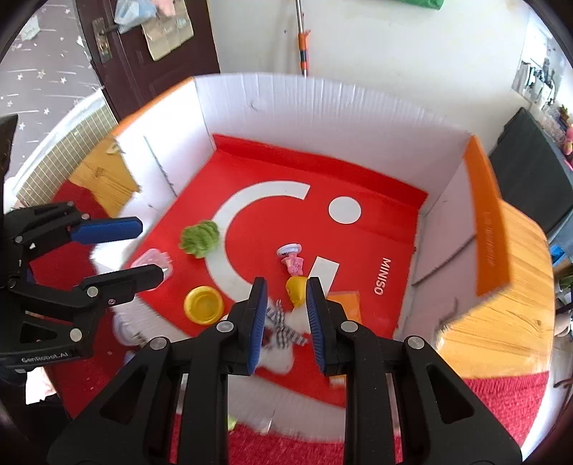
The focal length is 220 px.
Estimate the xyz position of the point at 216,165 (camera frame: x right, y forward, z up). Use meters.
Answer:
(-0.089, 0.271, 0.083)

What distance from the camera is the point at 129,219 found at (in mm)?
119

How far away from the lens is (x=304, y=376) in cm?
14.5

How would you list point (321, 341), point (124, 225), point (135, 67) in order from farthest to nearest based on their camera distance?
point (135, 67), point (124, 225), point (321, 341)

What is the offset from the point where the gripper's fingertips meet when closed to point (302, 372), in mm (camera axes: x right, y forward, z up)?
(13, 18, -76)

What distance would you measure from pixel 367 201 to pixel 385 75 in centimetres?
109.8

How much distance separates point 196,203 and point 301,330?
0.579 feet

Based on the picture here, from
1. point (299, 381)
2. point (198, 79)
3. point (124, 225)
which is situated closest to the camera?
point (124, 225)

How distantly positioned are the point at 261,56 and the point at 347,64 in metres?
0.552

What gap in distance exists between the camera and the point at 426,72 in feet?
2.361

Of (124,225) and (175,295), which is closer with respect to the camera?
(124,225)

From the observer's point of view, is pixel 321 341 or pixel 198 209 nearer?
pixel 321 341

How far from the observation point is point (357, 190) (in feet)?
0.773

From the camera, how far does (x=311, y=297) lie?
10.0cm

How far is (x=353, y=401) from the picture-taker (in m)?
0.044

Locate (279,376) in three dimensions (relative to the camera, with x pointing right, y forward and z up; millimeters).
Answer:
(-4, 146, -116)

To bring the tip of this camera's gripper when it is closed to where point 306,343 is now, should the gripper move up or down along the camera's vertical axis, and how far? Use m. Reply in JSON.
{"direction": "down", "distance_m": 0.055}

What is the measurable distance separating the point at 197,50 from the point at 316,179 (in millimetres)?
1451

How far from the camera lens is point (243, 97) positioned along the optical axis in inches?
9.52

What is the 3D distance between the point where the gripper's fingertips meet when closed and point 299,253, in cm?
7.3

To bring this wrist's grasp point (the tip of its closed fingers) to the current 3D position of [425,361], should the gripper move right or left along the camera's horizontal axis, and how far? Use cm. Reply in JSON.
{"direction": "right", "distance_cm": 4.5}

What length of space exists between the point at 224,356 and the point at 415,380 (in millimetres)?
63

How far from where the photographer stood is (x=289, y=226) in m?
0.216

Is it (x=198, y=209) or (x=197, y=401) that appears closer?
(x=197, y=401)

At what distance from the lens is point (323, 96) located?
8.01 inches

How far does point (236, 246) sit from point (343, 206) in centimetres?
11.7

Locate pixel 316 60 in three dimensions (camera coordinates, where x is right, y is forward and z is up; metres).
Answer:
(0.177, 0.976, 0.950)
